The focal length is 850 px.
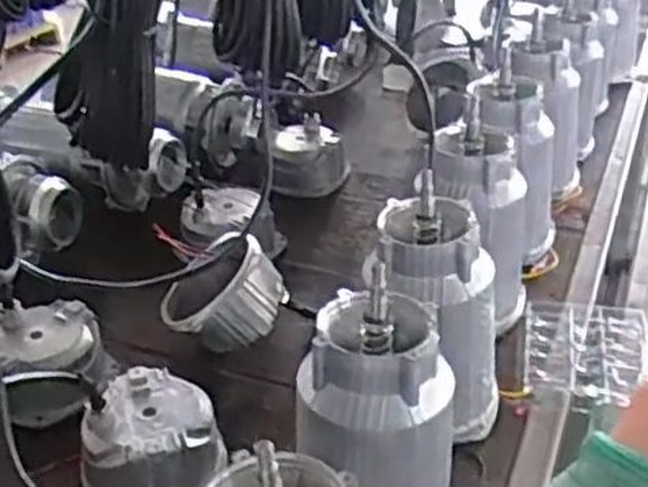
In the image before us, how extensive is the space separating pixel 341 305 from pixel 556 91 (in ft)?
2.081

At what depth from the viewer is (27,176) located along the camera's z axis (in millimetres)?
1117

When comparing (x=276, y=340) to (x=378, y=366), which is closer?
(x=378, y=366)

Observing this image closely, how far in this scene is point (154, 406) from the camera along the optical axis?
2.607 ft

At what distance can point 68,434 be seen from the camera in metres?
0.883

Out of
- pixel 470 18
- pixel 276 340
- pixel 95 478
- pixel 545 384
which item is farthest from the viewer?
pixel 470 18

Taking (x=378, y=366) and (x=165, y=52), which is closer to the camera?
(x=378, y=366)

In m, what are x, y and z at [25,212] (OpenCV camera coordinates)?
(-0.374, -0.038, 1.071)

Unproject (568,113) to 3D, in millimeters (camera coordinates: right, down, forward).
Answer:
(353, -187, 1223)

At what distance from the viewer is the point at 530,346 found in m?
0.928

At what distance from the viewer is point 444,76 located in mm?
1481

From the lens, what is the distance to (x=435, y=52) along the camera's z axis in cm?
175.0

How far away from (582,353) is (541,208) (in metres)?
0.259

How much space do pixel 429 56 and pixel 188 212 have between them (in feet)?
2.715

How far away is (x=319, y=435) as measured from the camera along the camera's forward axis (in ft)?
2.087

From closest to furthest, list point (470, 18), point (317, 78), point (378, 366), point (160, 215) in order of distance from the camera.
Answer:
point (378, 366)
point (160, 215)
point (317, 78)
point (470, 18)

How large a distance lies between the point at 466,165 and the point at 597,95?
0.594 meters

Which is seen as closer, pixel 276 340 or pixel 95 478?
pixel 95 478

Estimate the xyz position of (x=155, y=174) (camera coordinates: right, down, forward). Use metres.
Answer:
(-0.241, -0.098, 1.222)

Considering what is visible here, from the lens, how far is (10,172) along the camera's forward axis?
111.3 centimetres

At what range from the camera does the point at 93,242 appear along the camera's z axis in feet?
3.872

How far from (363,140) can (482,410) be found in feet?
2.491

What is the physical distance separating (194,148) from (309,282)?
0.378 meters
